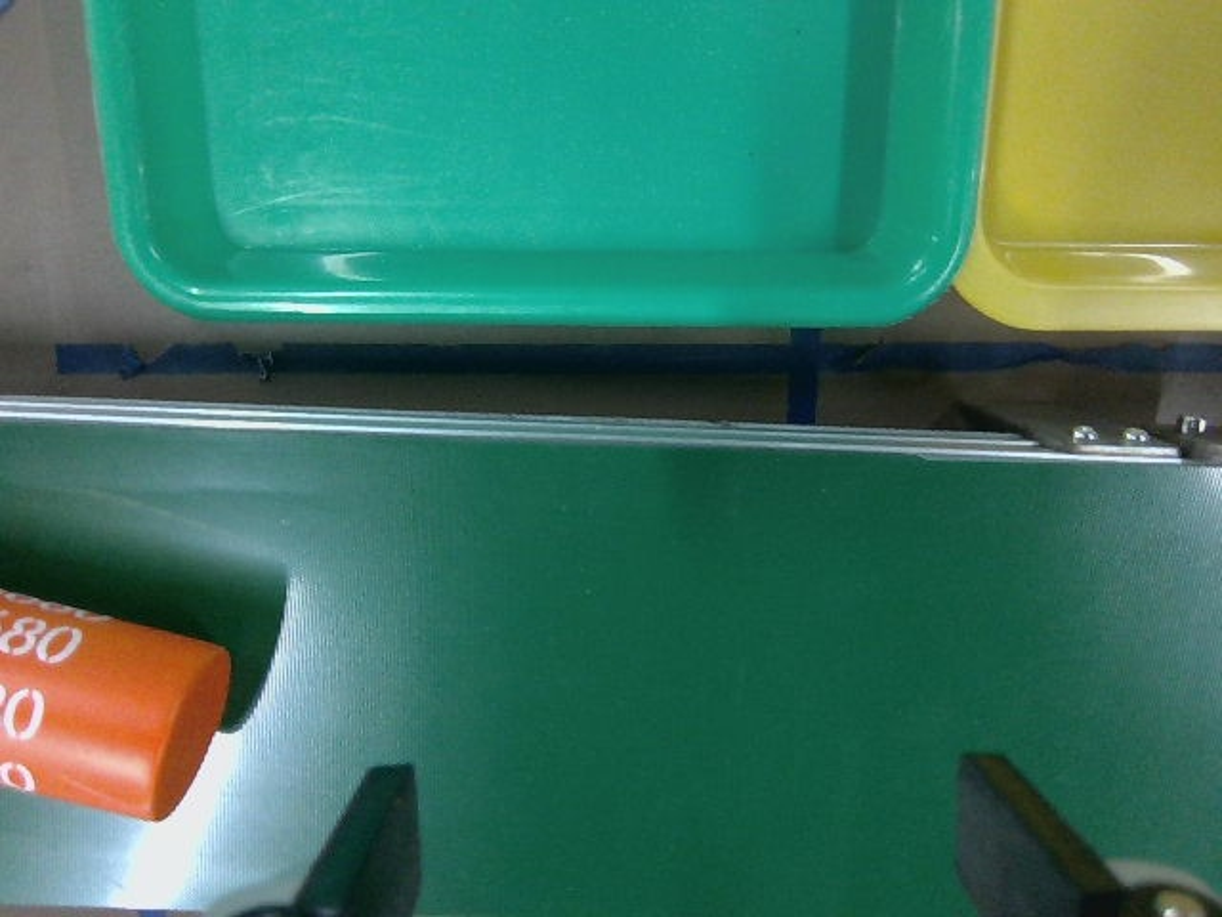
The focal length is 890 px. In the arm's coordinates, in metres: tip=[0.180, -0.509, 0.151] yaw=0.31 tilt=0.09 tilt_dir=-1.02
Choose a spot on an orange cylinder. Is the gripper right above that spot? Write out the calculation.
Orange cylinder: at (111, 705)
Spot straight below the gripper: (651, 608)
Offset right in the image ≈ -0.135 m
Offset up in the image ≈ -0.011 m
Image right, in the arm's axes = (cos(yaw), sin(yaw)) = (cos(0.31), sin(0.31)) = (0.952, 0.305)
Image up, in the arm's axes = (-sin(yaw), cos(yaw)) = (-0.305, 0.952)
Move = offset right × image right + offset up × image up = -0.135 × (0.952, 0.305) + (-0.011) × (-0.305, 0.952) = (-0.125, -0.052) m
Goal = tip + move = (0.180, -0.509) + (-0.125, -0.052) = (0.055, -0.561) m
Length of the move = √((-0.125)² + (-0.052)²) = 0.135 m
Lined up (within 0.02 m)? 0.135 ≥ 0.02, so no
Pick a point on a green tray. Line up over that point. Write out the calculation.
Green tray: at (430, 161)
Spot straight below the gripper: (651, 608)
Offset right in the image ≈ -0.063 m
Offset up in the image ≈ 0.126 m
Image right, in the arm's axes = (cos(yaw), sin(yaw)) = (cos(0.31), sin(0.31)) = (0.952, 0.305)
Image up, in the arm's axes = (-sin(yaw), cos(yaw)) = (-0.305, 0.952)
Move = offset right × image right + offset up × image up = -0.063 × (0.952, 0.305) + 0.126 × (-0.305, 0.952) = (-0.098, 0.101) m
Goal = tip + move = (0.180, -0.509) + (-0.098, 0.101) = (0.082, -0.408) m
Length of the move = √((-0.098)² + 0.101²) = 0.141 m
Already lined up (within 0.02 m)? 0.141 ≥ 0.02, so no
